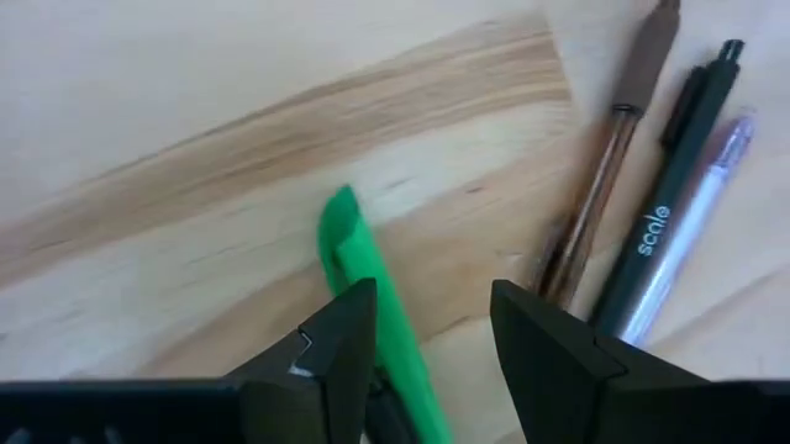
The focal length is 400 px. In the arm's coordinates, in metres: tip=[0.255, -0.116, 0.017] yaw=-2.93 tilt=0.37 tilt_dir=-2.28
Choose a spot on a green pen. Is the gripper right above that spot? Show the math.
Green pen: at (358, 253)
Spot straight below the gripper: (414, 280)
Offset right in the image ≈ -0.019 m
Offset up in the image ≈ 0.011 m
Image right, in the arm's axes = (cos(yaw), sin(yaw)) = (cos(-2.93), sin(-2.93)) = (-0.978, -0.210)
Image up, in the arm's axes = (-sin(yaw), cos(yaw)) = (0.210, -0.978)
Move = offset right × image right + offset up × image up = -0.019 × (-0.978, -0.210) + 0.011 × (0.210, -0.978) = (0.021, -0.007) m
New position = tip + move = (0.255, -0.116) + (0.021, -0.007) = (0.276, -0.123) m
Length of the move = √(0.021² + (-0.007)²) = 0.022 m
Lined up (within 0.02 m)? 0.022 ≥ 0.02, so no
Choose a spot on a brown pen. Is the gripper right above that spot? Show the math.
Brown pen: at (611, 159)
Spot straight below the gripper: (414, 280)
Offset right in the image ≈ 0.066 m
Offset up in the image ≈ 0.038 m
Image right, in the arm's axes = (cos(yaw), sin(yaw)) = (cos(-2.93), sin(-2.93)) = (-0.978, -0.210)
Image up, in the arm's axes = (-sin(yaw), cos(yaw)) = (0.210, -0.978)
Move = offset right × image right + offset up × image up = 0.066 × (-0.978, -0.210) + 0.038 × (0.210, -0.978) = (-0.057, -0.051) m
New position = tip + move = (0.255, -0.116) + (-0.057, -0.051) = (0.198, -0.167) m
Length of the move = √((-0.057)² + (-0.051)²) = 0.076 m
Lined up (within 0.02 m)? 0.076 ≥ 0.02, so no
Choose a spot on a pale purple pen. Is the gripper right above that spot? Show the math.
Pale purple pen: at (710, 186)
Spot straight below the gripper: (414, 280)
Offset right in the image ≈ 0.101 m
Offset up in the image ≈ 0.029 m
Image right, in the arm's axes = (cos(yaw), sin(yaw)) = (cos(-2.93), sin(-2.93)) = (-0.978, -0.210)
Image up, in the arm's axes = (-sin(yaw), cos(yaw)) = (0.210, -0.978)
Move = offset right × image right + offset up × image up = 0.101 × (-0.978, -0.210) + 0.029 × (0.210, -0.978) = (-0.093, -0.050) m
New position = tip + move = (0.255, -0.116) + (-0.093, -0.050) = (0.162, -0.166) m
Length of the move = √((-0.093)² + (-0.050)²) = 0.106 m
Lined up (within 0.02 m)? 0.106 ≥ 0.02, so no
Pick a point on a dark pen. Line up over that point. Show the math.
Dark pen: at (673, 197)
Spot straight below the gripper: (414, 280)
Offset right in the image ≈ 0.088 m
Offset up in the image ≈ 0.025 m
Image right, in the arm's axes = (cos(yaw), sin(yaw)) = (cos(-2.93), sin(-2.93)) = (-0.978, -0.210)
Image up, in the arm's axes = (-sin(yaw), cos(yaw)) = (0.210, -0.978)
Move = offset right × image right + offset up × image up = 0.088 × (-0.978, -0.210) + 0.025 × (0.210, -0.978) = (-0.081, -0.043) m
New position = tip + move = (0.255, -0.116) + (-0.081, -0.043) = (0.174, -0.159) m
Length of the move = √((-0.081)² + (-0.043)²) = 0.092 m
Lined up to begin with (within 0.02 m)? 0.092 ≥ 0.02, so no
